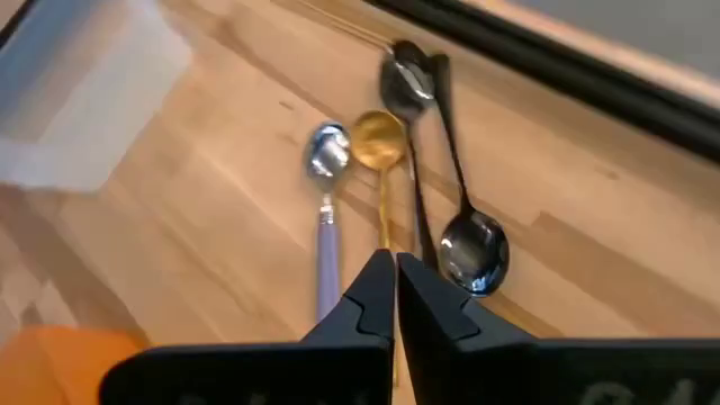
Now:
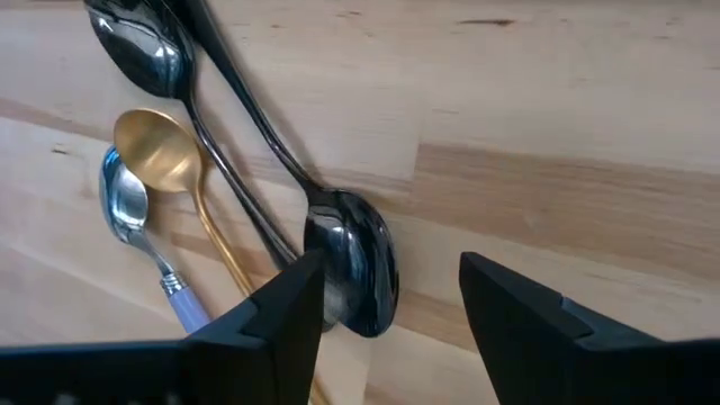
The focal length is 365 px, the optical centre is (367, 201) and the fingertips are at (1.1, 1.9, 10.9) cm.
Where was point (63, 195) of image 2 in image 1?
[266, 131]
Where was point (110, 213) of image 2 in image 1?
[310, 160]
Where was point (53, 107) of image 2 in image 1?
[301, 82]
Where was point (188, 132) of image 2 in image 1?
[404, 140]
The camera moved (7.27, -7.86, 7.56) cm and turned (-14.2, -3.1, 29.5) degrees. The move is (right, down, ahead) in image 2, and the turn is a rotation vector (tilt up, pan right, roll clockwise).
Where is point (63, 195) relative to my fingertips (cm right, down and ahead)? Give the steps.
Same point in image 1: (266, 131)
Lens distortion: small
Without the rotation = (266, 131) rotated by (14.2, 3.1, -29.5) degrees = (235, 96)
Shift in x = 235 − 63 = 172 px
Pixels from centre = 235 − 367 = -132 px
Depth = (focal length × move right − pixels from centre × move ahead) ÷ shift = (365 × 7.27 − (-132) × 7.56) ÷ 172 = (2653.55 − (-997.92)) ÷ 172 = 3651.47 ÷ 172 = 21.2 cm
Right of the camera ≈ -17.9 cm
Down from the camera ≈ -0.4 cm
Offset = (right, down, depth) − fingertips = (-17.9, -0.4, 21.2) − (1.1, 1.9, 10.9) = (-19.0, -2.3, 10.3) cm
Between the fingers? no
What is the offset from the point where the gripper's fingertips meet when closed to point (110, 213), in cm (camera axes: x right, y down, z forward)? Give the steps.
Same point in image 1: (310, 160)
Lens distortion: small
Without the rotation = (310, 160) rotated by (14.2, 3.1, -29.5) degrees = (290, 99)
Shift in x = 290 − 110 = 180 px
Pixels from centre = 290 − 367 = -77 px
Depth = (focal length × move right − pixels from centre × move ahead) ÷ shift = (365 × 7.27 − (-77) × 7.56) ÷ 180 = (2653.55 − (-582.12)) ÷ 180 = 3235.67 ÷ 180 = 18.0 cm
Right of the camera = (x − centre x) × depth ÷ focal length = (110 − 367) × 18.0 ÷ 365 = -12.7 cm
Down from the camera = (y − centre y) × depth ÷ focal length = (213 − 201) × 18.0 ÷ 365 = 0.6 cm
Offset = (right, down, depth) − fingertips = (-12.7, 0.6, 18.0) − (1.1, 1.9, 10.9) = (-13.8, -1.3, 7.1) cm
Between the fingers? no
